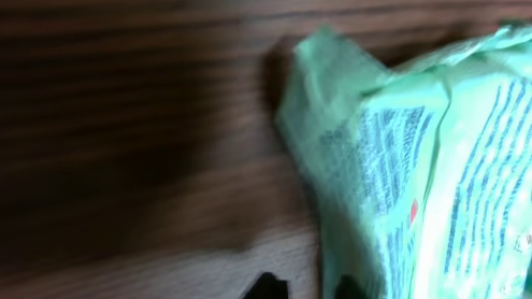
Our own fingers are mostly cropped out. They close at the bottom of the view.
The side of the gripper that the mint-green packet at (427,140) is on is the right.
